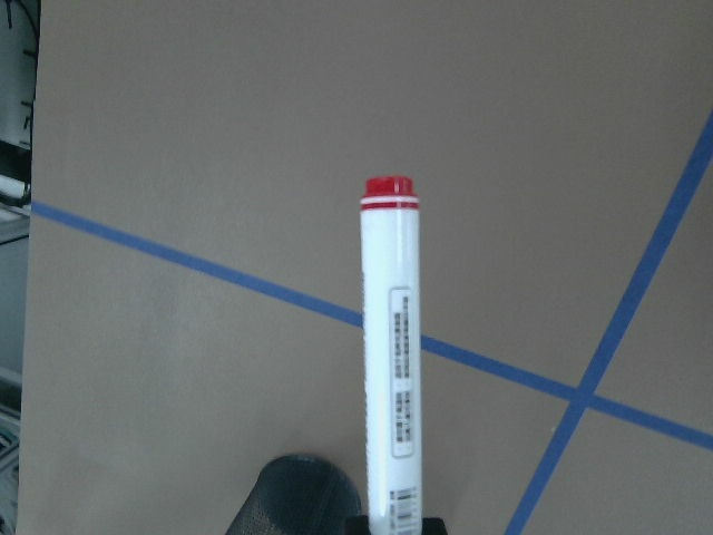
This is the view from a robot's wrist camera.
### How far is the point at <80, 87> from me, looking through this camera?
34.0 cm

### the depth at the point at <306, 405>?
37.3 cm

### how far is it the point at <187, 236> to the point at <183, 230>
0.5 cm

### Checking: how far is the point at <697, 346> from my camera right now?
29.9 cm

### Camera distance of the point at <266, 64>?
30.8 cm

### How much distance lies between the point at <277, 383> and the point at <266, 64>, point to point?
21.5 cm

